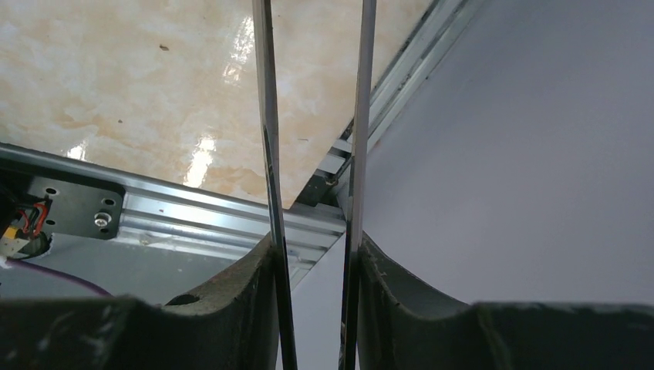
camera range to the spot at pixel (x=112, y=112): 234 mm.
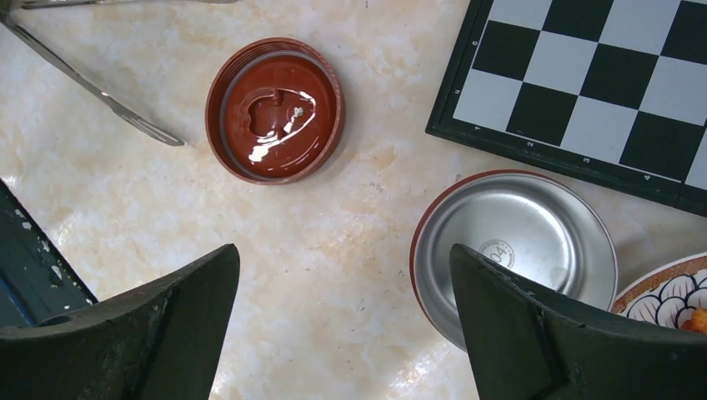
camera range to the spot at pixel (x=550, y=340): 75 mm.
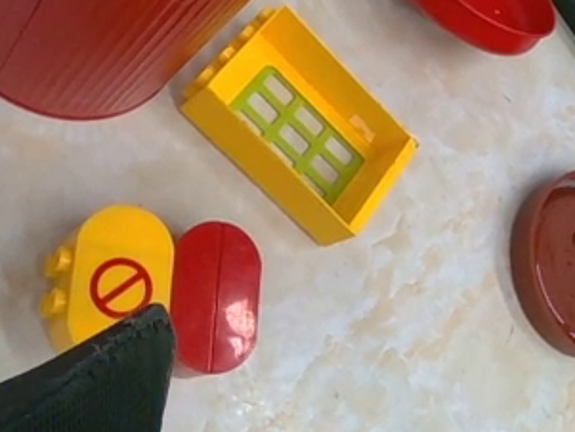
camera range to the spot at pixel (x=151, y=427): 142 mm.
